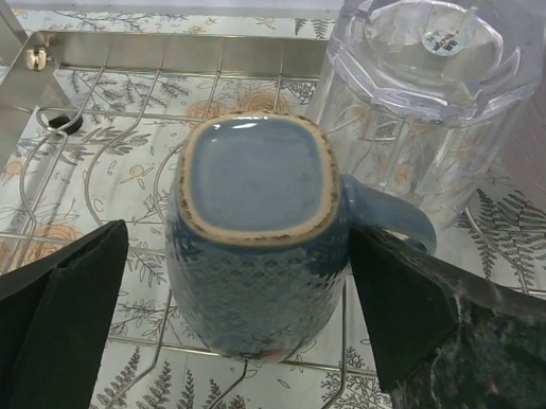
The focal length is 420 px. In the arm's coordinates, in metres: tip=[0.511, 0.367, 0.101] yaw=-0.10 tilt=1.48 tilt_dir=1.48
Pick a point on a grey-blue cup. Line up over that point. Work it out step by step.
Grey-blue cup: at (263, 209)
Spot straight below the gripper: (238, 231)
Error right in the picture ≈ 0.011 m
Error up in the picture ≈ -0.017 m, ignoring height (the point only appears above the landing spot because of the viewpoint)
Picture right, in the arm's axes = (cos(yaw), sin(yaw)) = (cos(-0.10), sin(-0.10)) = (0.995, -0.100)
Picture up, in the arm's axes = (-sin(yaw), cos(yaw)) = (0.100, 0.995)
Move = error right × picture right + error up × picture up = 0.011 × (0.995, -0.100) + (-0.017) × (0.100, 0.995) = (0.009, -0.018) m
New position = tip + move = (0.511, 0.367) + (0.009, -0.018) = (0.520, 0.349) m
Length of the move = √(0.009² + (-0.018)²) = 0.02012 m
Lined up already (within 0.02 m)? 0.02012 ≥ 0.02, so no
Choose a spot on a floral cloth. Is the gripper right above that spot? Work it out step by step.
Floral cloth: at (105, 179)
Spot straight below the gripper: (238, 231)
Error right in the picture ≈ -0.098 m
Error up in the picture ≈ 0.087 m
Picture right, in the arm's axes = (cos(yaw), sin(yaw)) = (cos(-0.10), sin(-0.10)) = (0.995, -0.100)
Picture up, in the arm's axes = (-sin(yaw), cos(yaw)) = (0.100, 0.995)
Move = error right × picture right + error up × picture up = -0.098 × (0.995, -0.100) + 0.087 × (0.100, 0.995) = (-0.089, 0.096) m
New position = tip + move = (0.511, 0.367) + (-0.089, 0.096) = (0.422, 0.463) m
Length of the move = √((-0.089)² + 0.096²) = 0.131 m
Lined up (within 0.02 m)? 0.131 ≥ 0.02, so no
